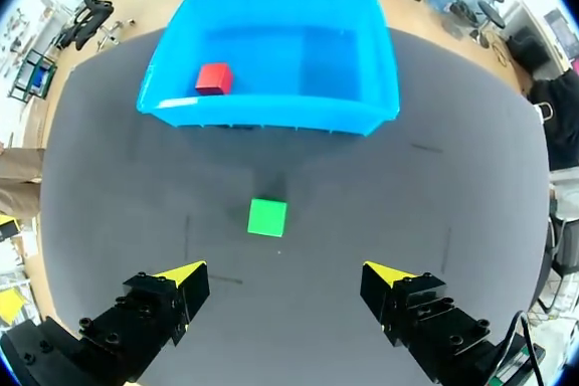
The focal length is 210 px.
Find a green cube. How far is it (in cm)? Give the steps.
Location: (267, 216)
Edge pixels: (249, 215), (285, 219)
Apparent span = √((285 − 249)² + (219 − 215)²) = 36 px
Physical span ≈ 3.1 cm
Distance from the camera = focal length × physical span ÷ apparent span = 210 × 3.1 ÷ 36 = 18.1 cm
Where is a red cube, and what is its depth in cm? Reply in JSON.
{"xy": [214, 78], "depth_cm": 18.5}
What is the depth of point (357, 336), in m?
0.196
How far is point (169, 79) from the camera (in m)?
0.177
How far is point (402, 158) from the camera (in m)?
0.205
